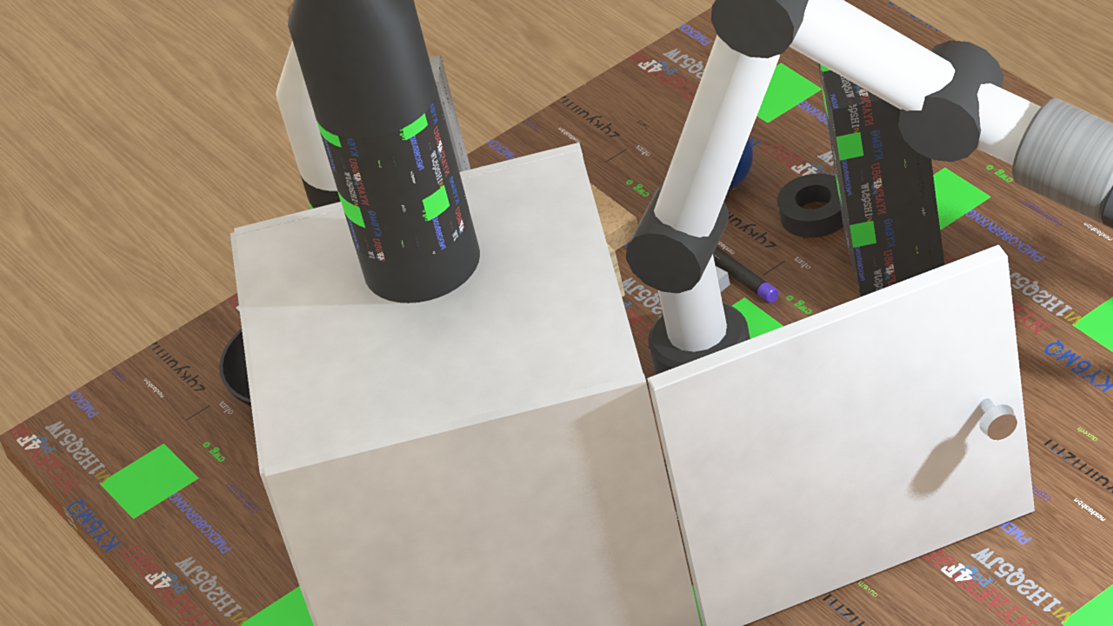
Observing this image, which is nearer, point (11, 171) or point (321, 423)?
point (321, 423)

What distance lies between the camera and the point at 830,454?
2120 mm

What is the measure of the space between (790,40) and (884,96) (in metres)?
0.118

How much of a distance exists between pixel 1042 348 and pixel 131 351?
1.548 meters

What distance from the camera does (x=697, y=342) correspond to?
2.376m

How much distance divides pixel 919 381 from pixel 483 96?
71.92 inches

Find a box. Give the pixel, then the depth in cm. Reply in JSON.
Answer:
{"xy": [880, 188], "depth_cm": 237.2}

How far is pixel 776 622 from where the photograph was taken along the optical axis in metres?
2.199

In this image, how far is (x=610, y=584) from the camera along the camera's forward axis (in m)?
2.154

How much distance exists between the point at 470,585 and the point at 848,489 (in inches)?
11.19

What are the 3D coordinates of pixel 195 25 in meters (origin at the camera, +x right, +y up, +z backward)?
(-0.505, 0.402, -4.109)

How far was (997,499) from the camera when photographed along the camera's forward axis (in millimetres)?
2209

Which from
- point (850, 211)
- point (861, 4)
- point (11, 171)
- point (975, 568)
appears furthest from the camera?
point (11, 171)

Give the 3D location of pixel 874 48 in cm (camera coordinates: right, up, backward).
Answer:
(23.2, 19.4, -215.0)

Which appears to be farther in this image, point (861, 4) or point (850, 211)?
point (861, 4)

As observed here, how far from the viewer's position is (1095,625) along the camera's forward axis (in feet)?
7.022

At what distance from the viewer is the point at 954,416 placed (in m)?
2.139

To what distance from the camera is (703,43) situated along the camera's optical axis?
108.05 inches
